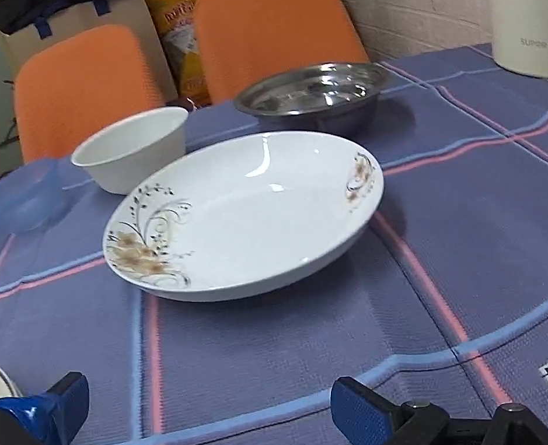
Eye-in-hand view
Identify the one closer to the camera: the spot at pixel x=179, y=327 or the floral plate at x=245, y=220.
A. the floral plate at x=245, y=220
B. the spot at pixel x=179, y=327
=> B. the spot at pixel x=179, y=327
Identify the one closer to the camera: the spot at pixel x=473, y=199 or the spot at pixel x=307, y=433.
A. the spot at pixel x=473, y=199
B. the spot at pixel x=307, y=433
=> B. the spot at pixel x=307, y=433
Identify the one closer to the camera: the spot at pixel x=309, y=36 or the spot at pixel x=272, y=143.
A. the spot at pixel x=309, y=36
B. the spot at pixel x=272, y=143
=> B. the spot at pixel x=272, y=143
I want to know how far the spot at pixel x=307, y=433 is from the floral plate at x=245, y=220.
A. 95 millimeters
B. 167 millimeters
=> B. 167 millimeters
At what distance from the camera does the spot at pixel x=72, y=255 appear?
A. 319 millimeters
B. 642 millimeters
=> A. 319 millimeters
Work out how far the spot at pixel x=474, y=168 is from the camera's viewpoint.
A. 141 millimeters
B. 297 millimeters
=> B. 297 millimeters
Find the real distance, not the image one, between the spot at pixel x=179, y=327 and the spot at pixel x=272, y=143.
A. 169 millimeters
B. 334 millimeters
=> A. 169 millimeters
